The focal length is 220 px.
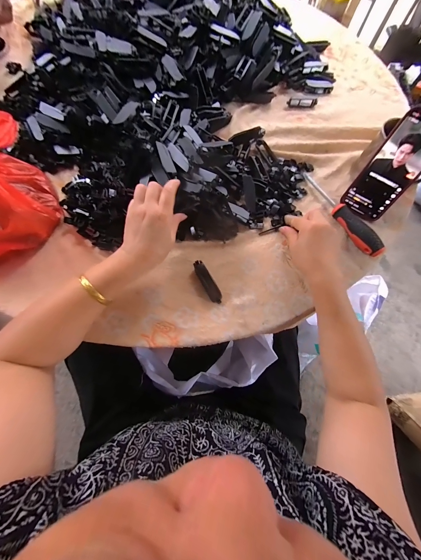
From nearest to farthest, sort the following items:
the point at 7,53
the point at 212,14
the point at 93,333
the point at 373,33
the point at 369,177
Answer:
the point at 93,333 → the point at 369,177 → the point at 212,14 → the point at 7,53 → the point at 373,33

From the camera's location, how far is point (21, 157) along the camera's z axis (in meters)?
0.41

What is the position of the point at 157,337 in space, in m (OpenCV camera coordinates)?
(-0.078, 0.086, 0.328)

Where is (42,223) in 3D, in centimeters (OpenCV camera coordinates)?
(-26.3, -8.9, 34.5)

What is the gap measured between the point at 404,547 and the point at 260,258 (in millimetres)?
327

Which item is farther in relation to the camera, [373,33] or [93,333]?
[373,33]

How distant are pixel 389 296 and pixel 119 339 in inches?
50.05

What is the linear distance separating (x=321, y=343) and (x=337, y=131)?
445 millimetres

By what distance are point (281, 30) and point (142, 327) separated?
67.5cm

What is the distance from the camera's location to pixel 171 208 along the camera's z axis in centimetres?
30.4

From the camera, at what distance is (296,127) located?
1.546 feet

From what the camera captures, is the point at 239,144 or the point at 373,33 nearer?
the point at 239,144

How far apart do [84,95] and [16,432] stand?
0.54m

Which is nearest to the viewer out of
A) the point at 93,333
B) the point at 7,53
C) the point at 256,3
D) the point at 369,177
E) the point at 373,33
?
the point at 93,333

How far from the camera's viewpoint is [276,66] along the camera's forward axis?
48.3cm

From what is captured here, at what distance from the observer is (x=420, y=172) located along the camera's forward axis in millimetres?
342

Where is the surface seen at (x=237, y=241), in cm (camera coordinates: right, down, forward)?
(4.7, -6.8, 38.4)

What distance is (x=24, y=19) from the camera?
0.57m

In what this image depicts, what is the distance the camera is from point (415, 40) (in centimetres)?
114.5

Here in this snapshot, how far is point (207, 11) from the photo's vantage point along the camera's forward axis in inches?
17.14

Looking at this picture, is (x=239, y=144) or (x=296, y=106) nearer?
(x=239, y=144)

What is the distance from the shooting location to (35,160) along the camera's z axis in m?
0.41

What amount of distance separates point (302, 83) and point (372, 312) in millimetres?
605
